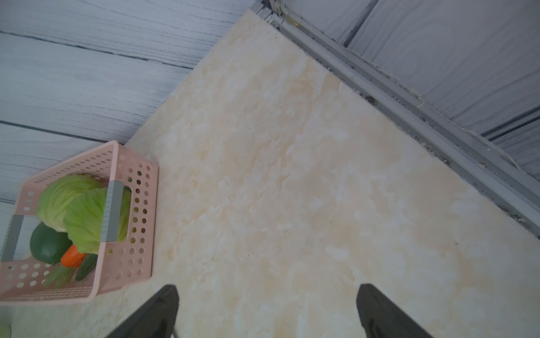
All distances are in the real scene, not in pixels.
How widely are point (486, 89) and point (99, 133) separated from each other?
59.8 cm

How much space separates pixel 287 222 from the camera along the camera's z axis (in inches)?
9.50

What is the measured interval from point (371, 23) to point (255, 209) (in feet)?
0.901

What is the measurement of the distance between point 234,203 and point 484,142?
316mm

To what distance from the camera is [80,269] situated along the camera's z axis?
13.07 inches

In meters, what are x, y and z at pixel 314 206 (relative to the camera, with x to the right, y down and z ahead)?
(0.057, 0.036, 0.233)

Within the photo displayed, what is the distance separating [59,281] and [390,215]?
0.539 meters

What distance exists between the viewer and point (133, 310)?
0.295 meters

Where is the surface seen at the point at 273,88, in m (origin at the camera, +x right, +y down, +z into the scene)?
(0.009, -0.126, 0.297)

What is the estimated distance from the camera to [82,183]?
0.322 m

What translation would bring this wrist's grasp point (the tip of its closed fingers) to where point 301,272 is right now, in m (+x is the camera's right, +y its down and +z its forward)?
(0.040, 0.056, 0.126)

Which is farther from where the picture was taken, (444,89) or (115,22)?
(115,22)

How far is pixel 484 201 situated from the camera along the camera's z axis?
6.93 inches

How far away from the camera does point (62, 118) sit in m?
0.342

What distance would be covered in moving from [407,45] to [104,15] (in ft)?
1.362

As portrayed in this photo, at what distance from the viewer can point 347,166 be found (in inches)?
9.02

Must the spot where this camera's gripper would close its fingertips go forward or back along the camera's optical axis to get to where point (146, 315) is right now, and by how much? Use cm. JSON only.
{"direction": "back", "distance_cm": 2.5}

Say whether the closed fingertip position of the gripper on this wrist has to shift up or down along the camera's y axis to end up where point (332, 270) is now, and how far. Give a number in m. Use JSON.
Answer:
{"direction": "down", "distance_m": 0.048}

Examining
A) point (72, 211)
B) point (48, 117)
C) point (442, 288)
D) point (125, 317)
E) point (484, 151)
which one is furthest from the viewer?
point (48, 117)

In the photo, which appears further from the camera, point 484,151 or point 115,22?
point 115,22

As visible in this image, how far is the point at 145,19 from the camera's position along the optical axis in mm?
297

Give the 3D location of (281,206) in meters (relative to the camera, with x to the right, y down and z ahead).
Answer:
(0.019, 0.038, 0.249)

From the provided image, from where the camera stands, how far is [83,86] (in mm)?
324

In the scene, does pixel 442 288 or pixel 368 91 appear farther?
pixel 368 91

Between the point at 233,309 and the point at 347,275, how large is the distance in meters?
0.147

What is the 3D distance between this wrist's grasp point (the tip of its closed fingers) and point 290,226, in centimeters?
14.6

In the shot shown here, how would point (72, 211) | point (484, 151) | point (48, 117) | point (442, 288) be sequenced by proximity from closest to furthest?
point (442, 288), point (484, 151), point (72, 211), point (48, 117)
